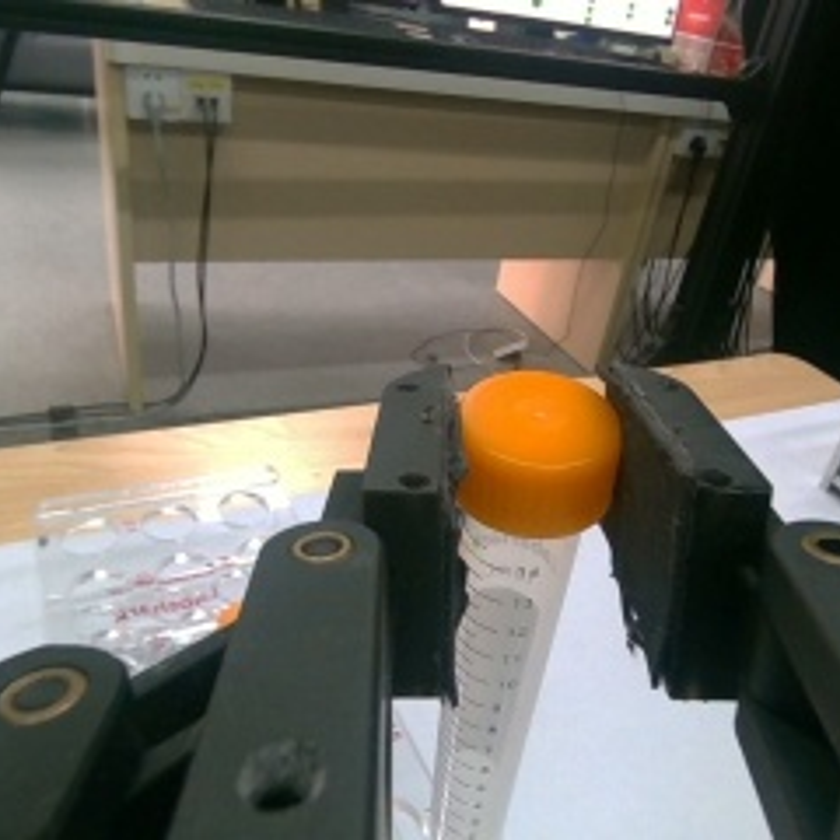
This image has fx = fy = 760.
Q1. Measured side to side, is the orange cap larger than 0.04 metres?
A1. no

